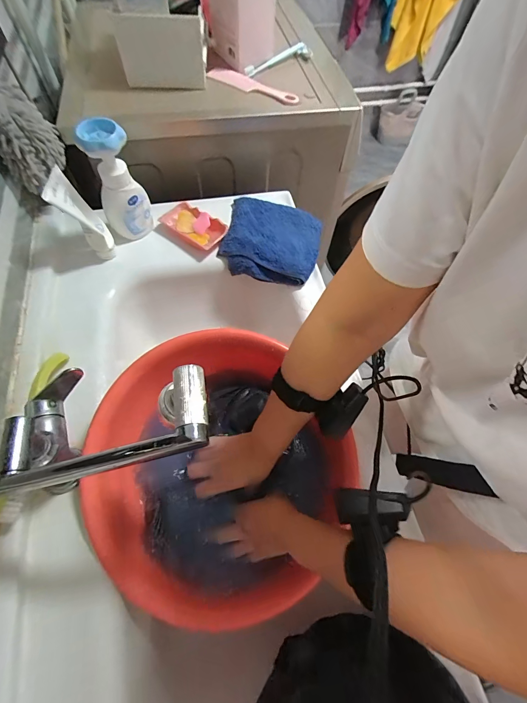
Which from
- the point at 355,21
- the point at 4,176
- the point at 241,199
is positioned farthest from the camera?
the point at 355,21

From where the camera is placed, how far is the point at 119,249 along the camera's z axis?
611mm

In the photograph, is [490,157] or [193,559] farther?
[193,559]

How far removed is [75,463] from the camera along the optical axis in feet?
0.89

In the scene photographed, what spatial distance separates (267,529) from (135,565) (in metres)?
0.17

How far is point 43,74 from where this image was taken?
2.494 feet

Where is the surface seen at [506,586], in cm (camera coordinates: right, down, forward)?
(16.1, 15.6, 21.7)

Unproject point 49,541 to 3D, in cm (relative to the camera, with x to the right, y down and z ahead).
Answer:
(-25.8, 22.8, 39.2)

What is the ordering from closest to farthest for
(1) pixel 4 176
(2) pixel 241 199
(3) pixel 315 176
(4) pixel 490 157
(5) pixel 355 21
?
(4) pixel 490 157
(1) pixel 4 176
(2) pixel 241 199
(3) pixel 315 176
(5) pixel 355 21

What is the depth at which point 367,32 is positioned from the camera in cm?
166.5

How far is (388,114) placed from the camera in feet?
6.90

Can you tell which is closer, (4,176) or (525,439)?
(525,439)

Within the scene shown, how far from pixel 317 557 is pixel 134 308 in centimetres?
51.7

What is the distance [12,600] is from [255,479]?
0.961 ft

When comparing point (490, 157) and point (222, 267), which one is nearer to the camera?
point (490, 157)

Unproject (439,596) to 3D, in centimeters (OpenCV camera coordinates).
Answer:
(13.0, 18.1, 24.1)

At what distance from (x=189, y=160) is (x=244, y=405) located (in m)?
0.54

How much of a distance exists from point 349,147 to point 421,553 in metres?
0.81

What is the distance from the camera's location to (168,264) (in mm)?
627

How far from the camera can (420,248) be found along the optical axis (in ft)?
0.78

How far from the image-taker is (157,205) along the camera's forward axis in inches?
26.46

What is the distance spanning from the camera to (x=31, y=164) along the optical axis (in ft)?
1.70

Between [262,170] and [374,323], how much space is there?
62.2 centimetres
